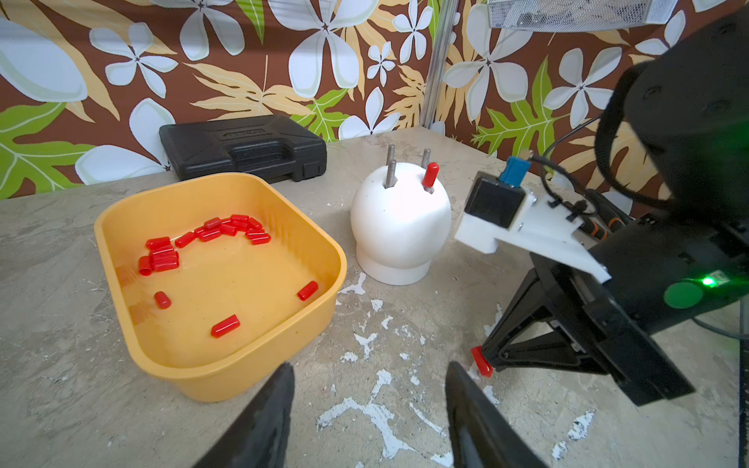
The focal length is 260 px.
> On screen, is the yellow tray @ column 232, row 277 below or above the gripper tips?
The yellow tray @ column 232, row 277 appears above the gripper tips in the image.
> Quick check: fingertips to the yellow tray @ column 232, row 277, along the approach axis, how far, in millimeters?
178 mm along the approach axis.
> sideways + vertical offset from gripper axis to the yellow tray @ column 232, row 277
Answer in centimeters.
The in-plane displacement from the gripper axis to the yellow tray @ column 232, row 277 amounts to 15.6 cm left and 8.9 cm down.
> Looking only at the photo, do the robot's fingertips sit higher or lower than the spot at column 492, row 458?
In the photo, the robot's fingertips appear higher than the spot at column 492, row 458.
